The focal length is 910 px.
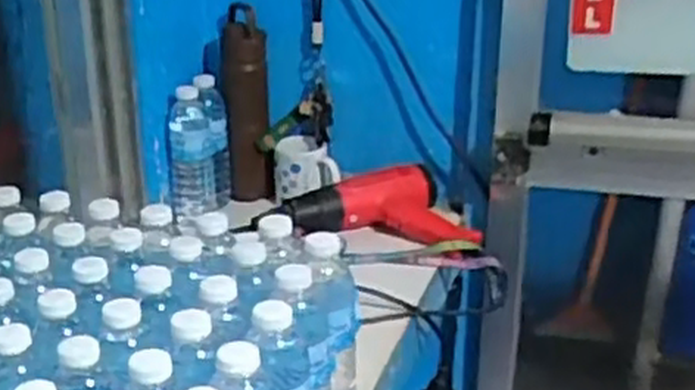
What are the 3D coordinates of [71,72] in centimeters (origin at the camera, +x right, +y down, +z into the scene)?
(-38.7, -17.4, 125.1)

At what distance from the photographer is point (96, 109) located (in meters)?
1.287

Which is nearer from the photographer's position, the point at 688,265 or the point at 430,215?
the point at 430,215

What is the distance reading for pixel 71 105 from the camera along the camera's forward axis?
1.277 meters

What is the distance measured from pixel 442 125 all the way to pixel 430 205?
0.119m

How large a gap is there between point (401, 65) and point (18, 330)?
2.691 feet

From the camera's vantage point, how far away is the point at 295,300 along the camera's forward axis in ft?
2.519

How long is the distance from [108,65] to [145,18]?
0.087 m

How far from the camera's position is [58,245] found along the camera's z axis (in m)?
0.842

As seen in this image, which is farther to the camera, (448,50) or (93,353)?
(448,50)

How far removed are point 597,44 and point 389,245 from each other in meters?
0.363

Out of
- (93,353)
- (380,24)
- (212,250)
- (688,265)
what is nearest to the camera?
(93,353)

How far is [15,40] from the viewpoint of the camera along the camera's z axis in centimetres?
124.2

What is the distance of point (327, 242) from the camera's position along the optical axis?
0.814 m

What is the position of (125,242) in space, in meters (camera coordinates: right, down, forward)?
(-0.206, 0.043, 0.831)

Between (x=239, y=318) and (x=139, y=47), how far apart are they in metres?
0.625

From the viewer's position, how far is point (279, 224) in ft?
2.794

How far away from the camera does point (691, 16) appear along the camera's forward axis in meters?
1.175

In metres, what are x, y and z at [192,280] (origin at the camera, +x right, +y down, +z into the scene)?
(-0.139, 0.076, 0.805)

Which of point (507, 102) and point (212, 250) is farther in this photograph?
point (507, 102)

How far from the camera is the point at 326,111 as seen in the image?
1.334 m

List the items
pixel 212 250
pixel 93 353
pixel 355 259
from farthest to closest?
pixel 355 259 > pixel 212 250 > pixel 93 353

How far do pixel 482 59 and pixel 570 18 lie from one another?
17.6cm
